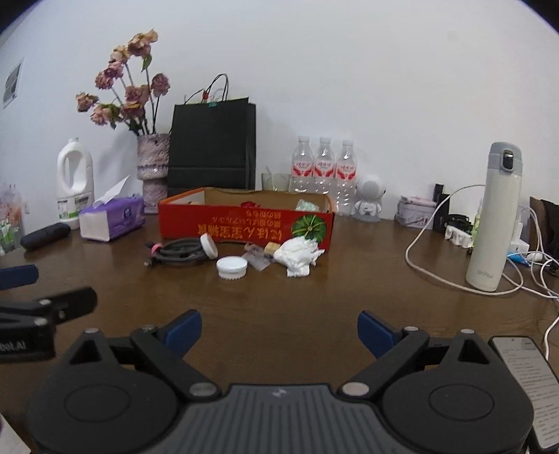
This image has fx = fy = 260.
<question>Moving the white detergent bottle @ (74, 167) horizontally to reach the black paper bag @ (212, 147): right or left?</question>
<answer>Right</answer>
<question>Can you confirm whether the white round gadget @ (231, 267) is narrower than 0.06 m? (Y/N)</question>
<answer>Y</answer>
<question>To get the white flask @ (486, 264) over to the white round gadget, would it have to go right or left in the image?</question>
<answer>Left</answer>
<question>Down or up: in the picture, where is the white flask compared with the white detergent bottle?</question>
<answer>Down</answer>
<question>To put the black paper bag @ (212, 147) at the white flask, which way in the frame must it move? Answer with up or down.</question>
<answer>Down</answer>
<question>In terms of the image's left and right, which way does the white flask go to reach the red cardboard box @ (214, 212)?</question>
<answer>Left</answer>
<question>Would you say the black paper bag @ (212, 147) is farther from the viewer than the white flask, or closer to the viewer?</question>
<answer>Farther</answer>
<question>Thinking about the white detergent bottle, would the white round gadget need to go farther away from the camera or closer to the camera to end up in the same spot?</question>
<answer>Farther</answer>
